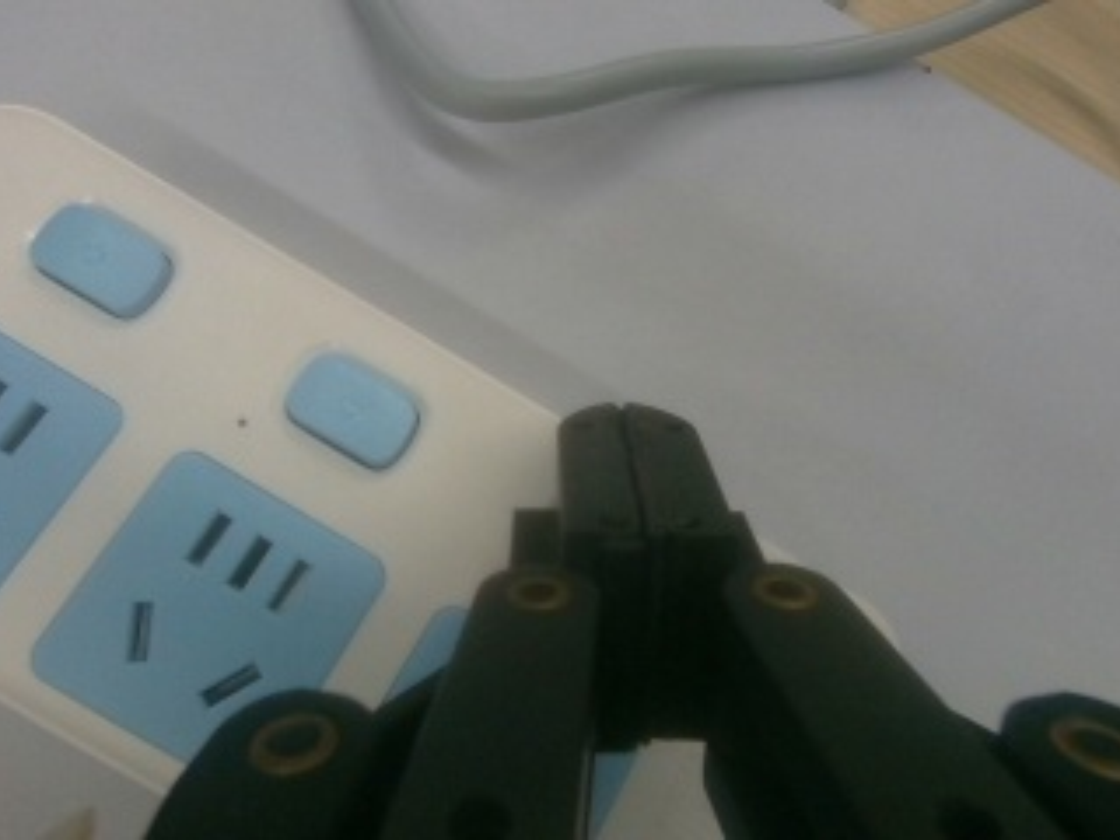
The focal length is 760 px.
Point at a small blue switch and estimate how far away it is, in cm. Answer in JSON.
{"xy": [351, 411], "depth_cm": 10.8}
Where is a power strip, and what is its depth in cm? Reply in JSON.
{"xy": [162, 509], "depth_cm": 10.2}
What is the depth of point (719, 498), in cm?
8.5
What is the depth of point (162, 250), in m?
0.110
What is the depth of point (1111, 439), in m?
0.163
